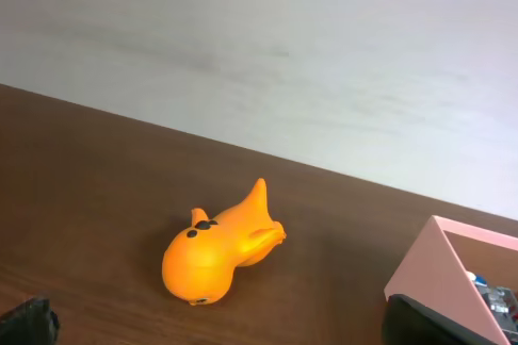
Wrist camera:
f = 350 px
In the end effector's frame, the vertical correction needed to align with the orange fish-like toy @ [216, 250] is 97 millimetres down.
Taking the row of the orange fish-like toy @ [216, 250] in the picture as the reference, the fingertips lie below it.
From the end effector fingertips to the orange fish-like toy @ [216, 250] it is 191 millimetres.
